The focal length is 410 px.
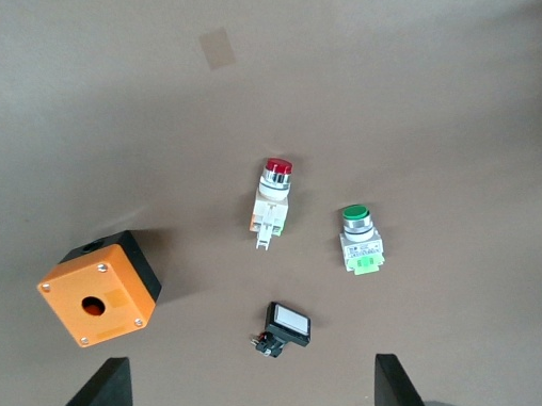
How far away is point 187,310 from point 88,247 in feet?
0.404

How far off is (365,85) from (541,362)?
0.404 metres

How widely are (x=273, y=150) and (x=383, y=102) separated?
0.357 ft

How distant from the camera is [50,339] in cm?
46.8

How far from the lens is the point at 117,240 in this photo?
396 mm

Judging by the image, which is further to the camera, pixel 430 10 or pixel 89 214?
pixel 89 214

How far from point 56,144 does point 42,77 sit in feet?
0.195

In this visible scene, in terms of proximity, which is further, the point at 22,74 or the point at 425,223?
the point at 425,223

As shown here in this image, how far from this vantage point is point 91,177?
0.397m

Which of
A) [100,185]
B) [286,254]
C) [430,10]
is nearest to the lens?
[430,10]

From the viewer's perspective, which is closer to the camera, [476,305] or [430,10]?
[430,10]

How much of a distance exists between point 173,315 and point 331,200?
0.215 meters

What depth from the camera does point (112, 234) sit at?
1.374 feet

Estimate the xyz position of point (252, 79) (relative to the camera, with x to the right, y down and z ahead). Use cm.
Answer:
(-1.6, -10.8, 36.4)

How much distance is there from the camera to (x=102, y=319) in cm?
38.1

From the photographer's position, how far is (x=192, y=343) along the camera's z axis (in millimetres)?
470

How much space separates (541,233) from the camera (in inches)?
16.60

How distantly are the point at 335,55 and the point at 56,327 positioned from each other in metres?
0.411

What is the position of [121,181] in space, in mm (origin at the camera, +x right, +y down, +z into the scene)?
(-143, -20, 398)

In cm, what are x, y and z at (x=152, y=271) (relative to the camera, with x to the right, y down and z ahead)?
(-12.4, 7.1, 43.2)

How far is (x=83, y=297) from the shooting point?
1.220 feet

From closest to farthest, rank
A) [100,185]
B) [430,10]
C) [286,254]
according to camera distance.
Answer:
[430,10] < [100,185] < [286,254]

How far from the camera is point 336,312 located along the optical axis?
0.456 m
